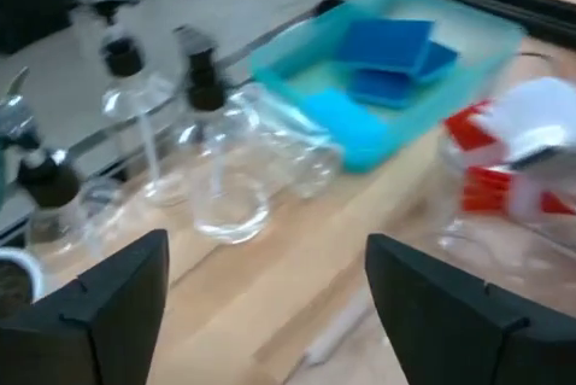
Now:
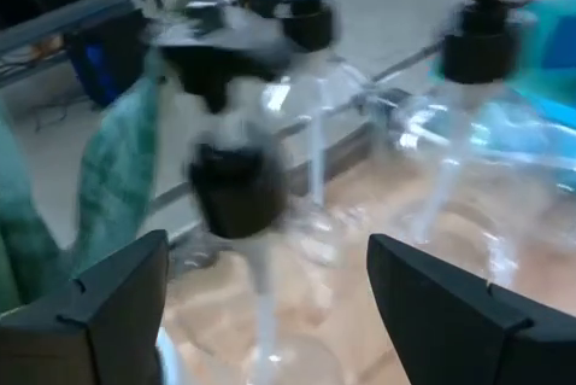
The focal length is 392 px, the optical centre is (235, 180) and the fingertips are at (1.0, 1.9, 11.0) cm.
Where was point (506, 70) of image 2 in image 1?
[222, 105]
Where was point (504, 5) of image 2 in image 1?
[213, 69]
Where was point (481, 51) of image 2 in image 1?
[204, 97]
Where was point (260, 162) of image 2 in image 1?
[59, 172]
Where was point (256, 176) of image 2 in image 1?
[56, 177]
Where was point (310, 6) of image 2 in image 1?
[122, 48]
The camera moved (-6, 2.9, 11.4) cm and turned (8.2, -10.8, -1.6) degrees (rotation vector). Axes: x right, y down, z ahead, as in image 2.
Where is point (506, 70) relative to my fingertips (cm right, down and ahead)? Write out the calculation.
Match in image 1: (222, 105)
Lens distortion: small
With the camera's turn undone = (222, 105) rotated by (-8.2, 10.8, 1.6) degrees = (297, 162)
Disparity in x = 297 - 506 = -209 px
Pixels from centre = 297 - 235 = 62 px
Depth = (focal length * move right - pixels from centre * move ahead) / disparity = (392 * (-6) - 62 * 11.4) / (-209) = (-2352 - 706.8) / (-209) = -3058.8 / (-209) = 14.6 cm
Right of the camera = (x - centre x) * depth / focal length = (506 - 235) * 14.6 / 392 = 10.1 cm
Down from the camera = (y - centre y) * depth / focal length = (70 - 180) * 14.6 / 392 = -4.1 cm
Offset = (right, down, depth) - fingertips = (10.1, -4.1, 14.6) - (1.0, 1.9, 11.0) = (9.1, -6.0, 3.6) cm
Is that point where the fingertips would close? no
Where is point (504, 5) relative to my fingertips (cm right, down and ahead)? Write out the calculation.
Match in image 1: (213, 69)
Lens distortion: small
With the camera's turn undone = (213, 69) rotated by (-8.2, 10.8, 1.6) degrees = (289, 128)
Disparity in x = 289 - 504 = -215 px
Pixels from centre = 289 - 235 = 54 px
Depth = (focal length * move right - pixels from centre * move ahead) / disparity = (392 * (-6) - 54 * 11.4) / (-215) = (-2352 - 615.6) / (-215) = -2967.6 / (-215) = 13.8 cm
Right of the camera = (x - centre x) * depth / focal length = (504 - 235) * 13.8 / 392 = 9.5 cm
Down from the camera = (y - centre y) * depth / focal length = (5 - 180) * 13.8 / 392 = -6.2 cm
Offset = (right, down, depth) - fingertips = (9.5, -6.2, 13.8) - (1.0, 1.9, 11.0) = (8.5, -8.1, 2.8) cm
Is that point where the fingertips would close? no
